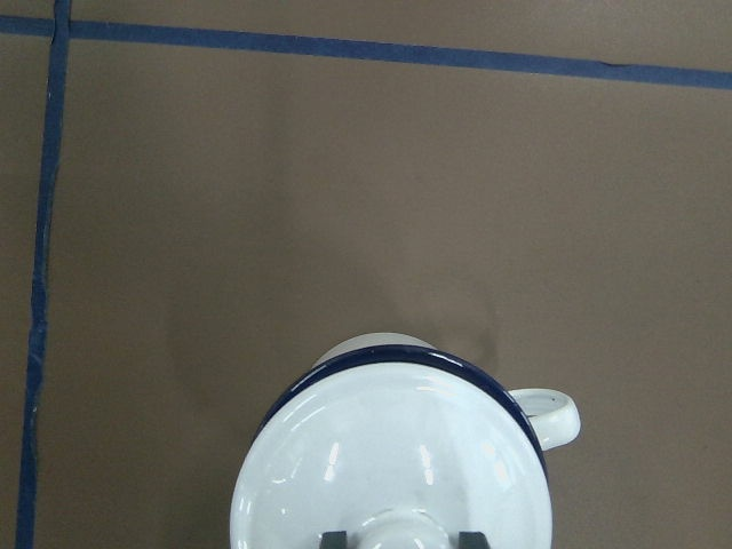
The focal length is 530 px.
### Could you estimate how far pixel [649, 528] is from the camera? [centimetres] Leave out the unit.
29.5

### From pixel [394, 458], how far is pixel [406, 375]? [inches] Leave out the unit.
1.0

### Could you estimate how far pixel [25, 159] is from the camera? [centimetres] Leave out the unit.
28.8

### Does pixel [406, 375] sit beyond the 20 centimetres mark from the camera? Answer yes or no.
no

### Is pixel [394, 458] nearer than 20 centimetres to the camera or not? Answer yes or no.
yes

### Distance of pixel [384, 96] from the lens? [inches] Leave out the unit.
11.4

